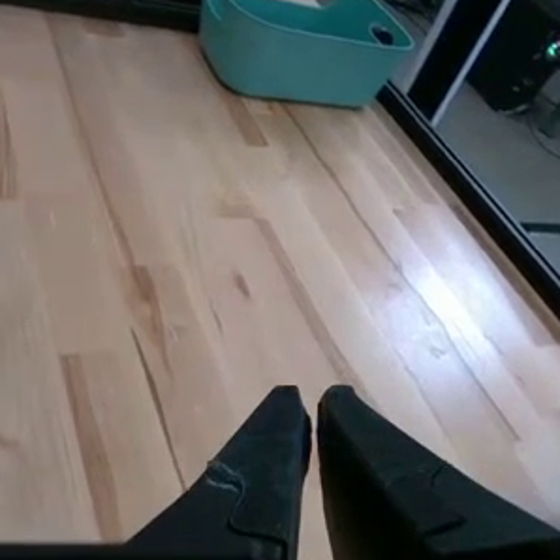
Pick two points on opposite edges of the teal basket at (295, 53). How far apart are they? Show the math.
Actual size ≈ 20.4 cm
Edge pixels: (199, 38), (407, 50)
Size in pixels = √((407 − 199)² + (50 − 38)²) = 208 px
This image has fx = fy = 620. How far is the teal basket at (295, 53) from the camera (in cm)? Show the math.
Distance = focal length × actual size / size in pixels = 620 × 20.4 / 208 = 60.8 cm
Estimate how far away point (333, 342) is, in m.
0.408
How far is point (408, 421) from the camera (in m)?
0.381
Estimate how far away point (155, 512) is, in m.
0.290
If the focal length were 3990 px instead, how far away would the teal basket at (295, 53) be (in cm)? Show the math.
Distance = focal length × actual size / size in pixels = 3990 × 20.4 / 208 = 391.3 cm
